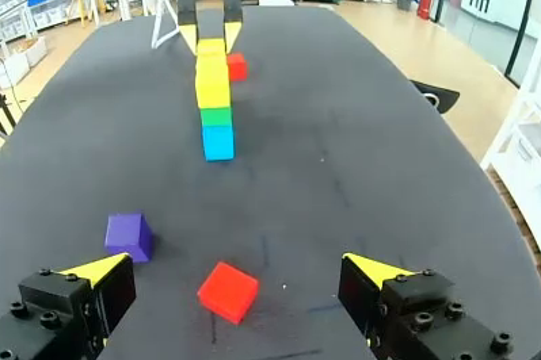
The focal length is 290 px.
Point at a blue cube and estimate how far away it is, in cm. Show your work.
Position in the image: (218, 146)
Opposite edges: (217, 126), (219, 160)
Size in the image = sqrt((219 - 217)**2 + (160 - 126)**2) = 34 px
True size ~ 3.6 cm
Depth = focal length * true size / size in the image = 290 * 3.6 / 34 = 30.7 cm
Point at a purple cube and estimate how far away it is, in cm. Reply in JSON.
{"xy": [128, 234], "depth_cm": 20.2}
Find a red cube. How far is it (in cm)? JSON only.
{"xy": [228, 293], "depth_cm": 17.2}
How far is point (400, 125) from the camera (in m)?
0.340
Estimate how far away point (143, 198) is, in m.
0.266
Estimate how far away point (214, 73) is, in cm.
25.3
